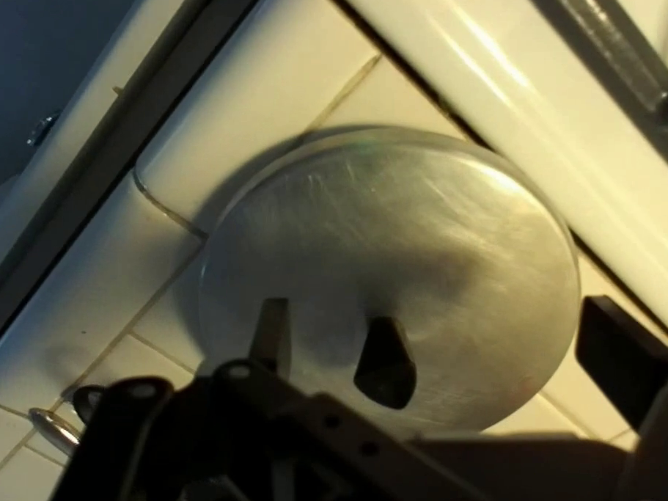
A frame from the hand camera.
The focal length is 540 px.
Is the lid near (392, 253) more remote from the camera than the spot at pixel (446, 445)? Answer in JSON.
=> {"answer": true}
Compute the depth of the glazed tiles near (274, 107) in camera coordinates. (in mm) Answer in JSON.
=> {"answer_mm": 193}
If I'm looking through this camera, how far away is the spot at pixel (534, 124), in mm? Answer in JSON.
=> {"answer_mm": 198}
